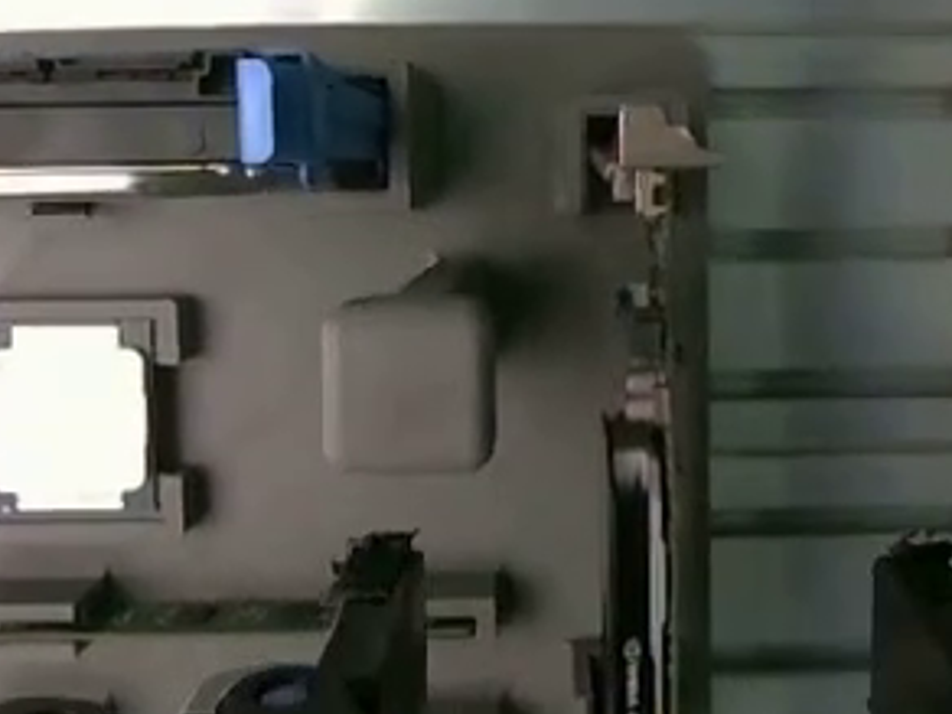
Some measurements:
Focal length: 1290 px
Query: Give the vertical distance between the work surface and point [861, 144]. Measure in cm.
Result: about 0.0cm
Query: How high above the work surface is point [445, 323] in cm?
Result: about 14.5cm
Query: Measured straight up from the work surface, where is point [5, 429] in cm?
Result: about 2.4cm
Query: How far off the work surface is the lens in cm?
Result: about 36.2cm
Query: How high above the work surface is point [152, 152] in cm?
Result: about 15.5cm
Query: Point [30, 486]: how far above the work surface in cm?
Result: about 2.3cm
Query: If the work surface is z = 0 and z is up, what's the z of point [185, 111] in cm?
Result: about 15.5cm
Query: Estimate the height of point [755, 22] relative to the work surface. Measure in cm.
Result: about 0.0cm
